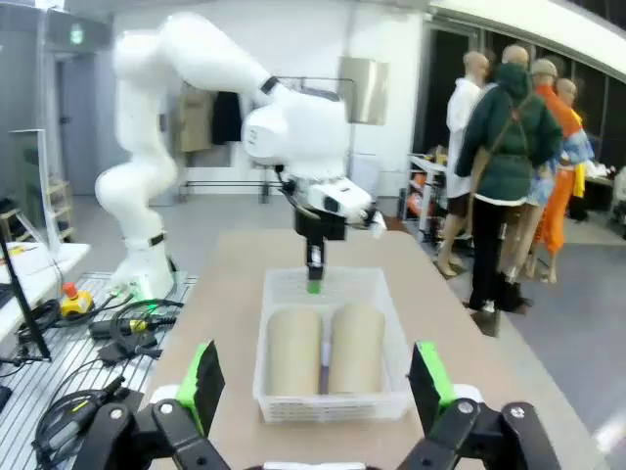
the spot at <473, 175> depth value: 1.9 m
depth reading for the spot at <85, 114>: 3.6 m
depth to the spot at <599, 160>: 3.9 m
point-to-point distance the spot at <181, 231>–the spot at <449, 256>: 2.3 m
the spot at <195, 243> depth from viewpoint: 2.9 m
